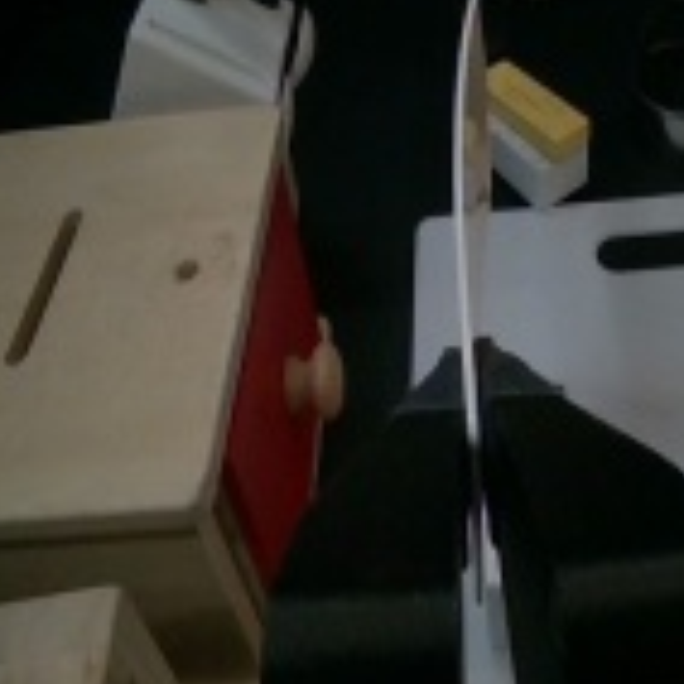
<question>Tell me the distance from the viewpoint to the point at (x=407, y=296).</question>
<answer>0.398 m</answer>
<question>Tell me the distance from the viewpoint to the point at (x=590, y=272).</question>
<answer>0.378 m</answer>
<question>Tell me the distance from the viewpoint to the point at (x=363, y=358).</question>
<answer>0.381 m</answer>
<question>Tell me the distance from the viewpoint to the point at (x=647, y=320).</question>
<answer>0.354 m</answer>
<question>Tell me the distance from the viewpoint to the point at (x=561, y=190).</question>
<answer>0.410 m</answer>
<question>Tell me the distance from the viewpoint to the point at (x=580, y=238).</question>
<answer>0.393 m</answer>
